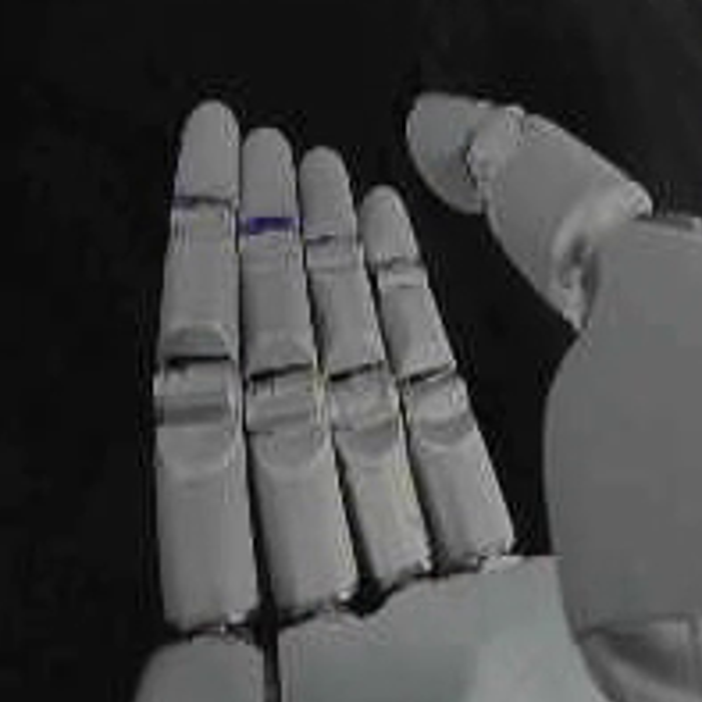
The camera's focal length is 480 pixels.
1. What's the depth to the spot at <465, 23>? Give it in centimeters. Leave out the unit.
65.0
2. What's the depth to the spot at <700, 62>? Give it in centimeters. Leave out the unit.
82.8
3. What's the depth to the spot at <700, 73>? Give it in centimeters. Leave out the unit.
83.3
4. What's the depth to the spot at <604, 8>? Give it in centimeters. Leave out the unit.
72.9
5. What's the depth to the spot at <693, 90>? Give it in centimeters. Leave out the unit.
82.7
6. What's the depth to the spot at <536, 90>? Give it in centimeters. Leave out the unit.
70.2
